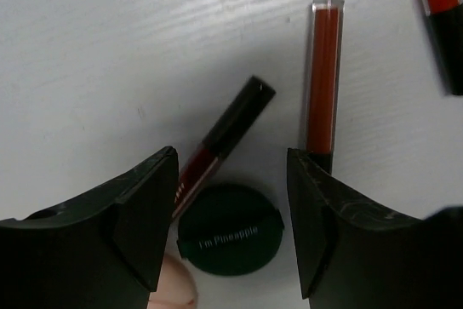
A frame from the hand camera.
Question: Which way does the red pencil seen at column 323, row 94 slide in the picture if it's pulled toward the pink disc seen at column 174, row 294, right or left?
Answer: Left

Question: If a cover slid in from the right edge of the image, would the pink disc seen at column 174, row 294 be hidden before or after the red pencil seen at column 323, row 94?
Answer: After

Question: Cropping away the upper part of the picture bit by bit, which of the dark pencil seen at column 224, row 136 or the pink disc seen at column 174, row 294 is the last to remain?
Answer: The pink disc

